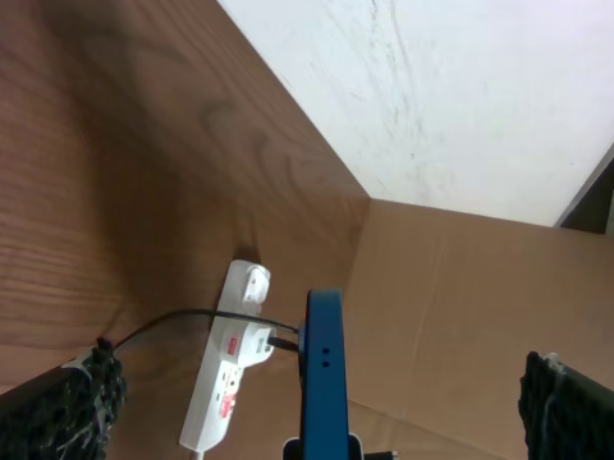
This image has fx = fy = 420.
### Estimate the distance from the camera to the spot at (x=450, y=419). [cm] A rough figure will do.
72 centimetres

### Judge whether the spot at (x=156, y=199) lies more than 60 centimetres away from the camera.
no

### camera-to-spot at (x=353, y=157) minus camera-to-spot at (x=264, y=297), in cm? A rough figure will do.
19 centimetres

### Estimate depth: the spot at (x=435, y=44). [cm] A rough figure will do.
34 centimetres

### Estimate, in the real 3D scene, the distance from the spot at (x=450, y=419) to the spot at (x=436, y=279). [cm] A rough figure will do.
25 centimetres

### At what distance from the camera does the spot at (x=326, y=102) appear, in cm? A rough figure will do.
51 centimetres

